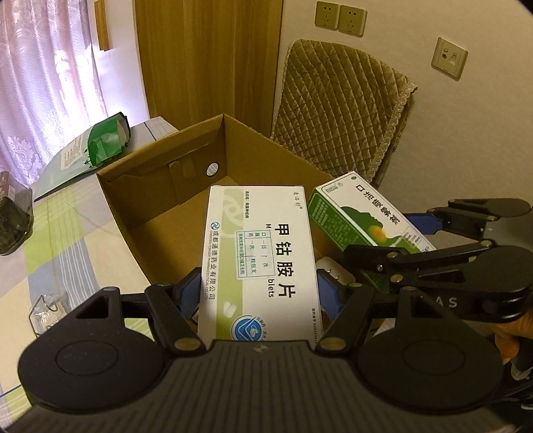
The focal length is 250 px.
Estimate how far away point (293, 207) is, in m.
0.17
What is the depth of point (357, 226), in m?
0.17
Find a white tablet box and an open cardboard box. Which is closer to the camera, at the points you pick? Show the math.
White tablet box: at (260, 263), depth ≈ 14.5 cm
Open cardboard box: at (160, 187), depth ≈ 35.2 cm
Compare the depths: 14.5 < 35.2
Answer: white tablet box
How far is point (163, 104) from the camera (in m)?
0.60
